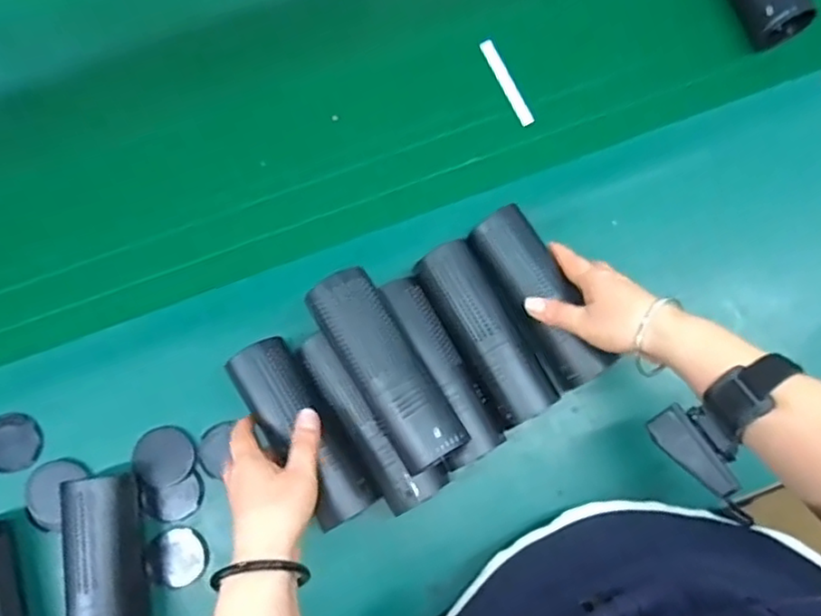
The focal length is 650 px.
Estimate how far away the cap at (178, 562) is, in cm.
55.7
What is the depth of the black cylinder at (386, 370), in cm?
51.7
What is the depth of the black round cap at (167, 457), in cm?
56.5
